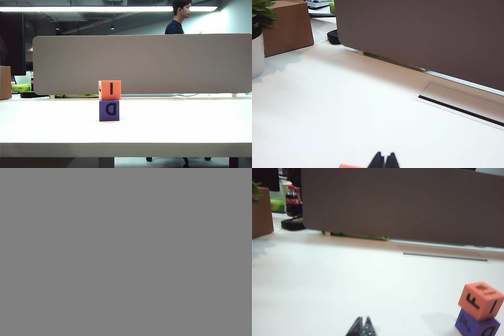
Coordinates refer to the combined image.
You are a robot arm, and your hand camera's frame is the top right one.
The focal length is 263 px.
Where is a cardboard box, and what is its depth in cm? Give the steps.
Pixel: (288, 27)
Endpoints: (281, 0), (290, 50)
Size in the image = sqrt((290 - 281)^2 + (50 - 0)^2) = 51 px
True size: about 18.9 cm
Distance from the camera = focal length * true size / size in the image = 263 * 18.9 / 51 = 97.5 cm
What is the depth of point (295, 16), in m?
0.979
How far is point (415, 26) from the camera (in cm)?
83.1
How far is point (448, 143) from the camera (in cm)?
62.5
